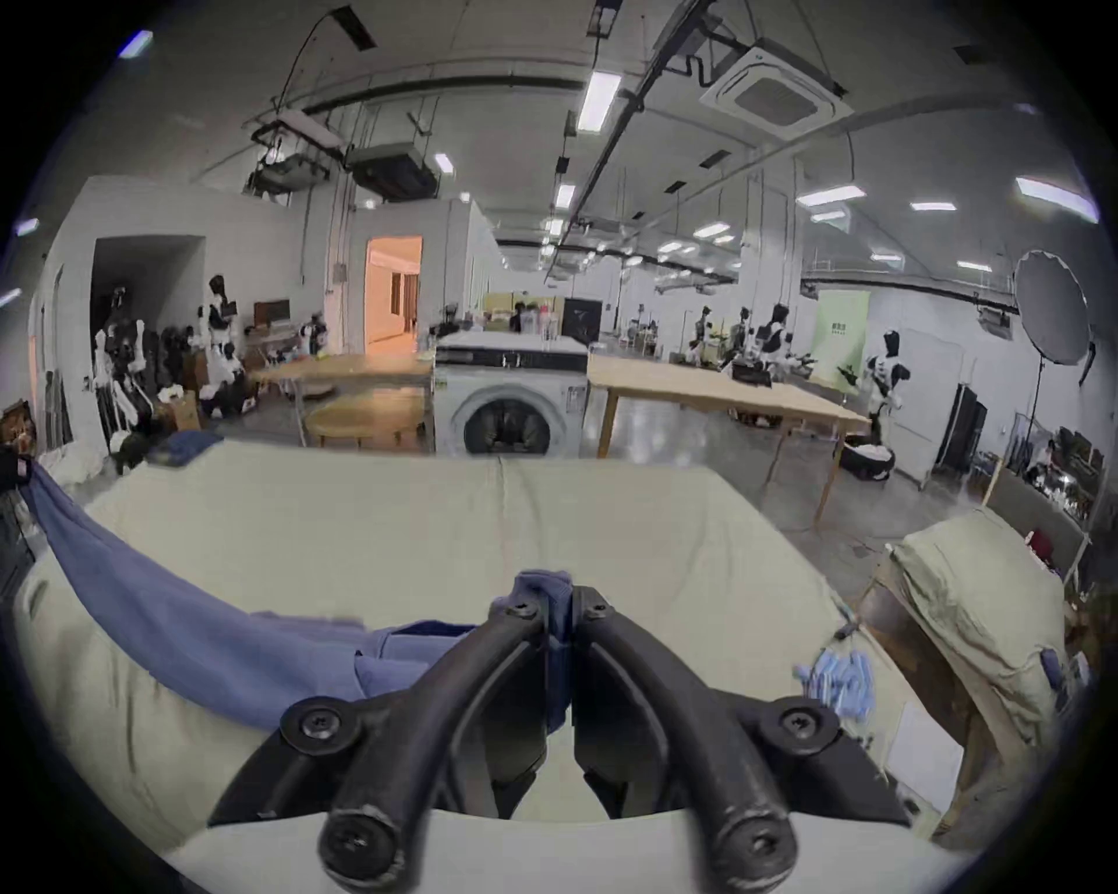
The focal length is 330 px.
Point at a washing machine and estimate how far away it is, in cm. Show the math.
Position in the image: (510, 392)
Endpoints: (433, 392), (587, 395)
Size in pixels = sqrt((587 - 433)**2 + (395 - 392)**2) = 154 px
Real size ~ 58.7 cm
Distance from the camera = focal length * real size / size in pixels = 330 * 58.7 / 154 = 125.8 cm
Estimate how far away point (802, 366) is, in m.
3.344
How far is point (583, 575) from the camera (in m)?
0.506
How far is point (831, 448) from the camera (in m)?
3.204
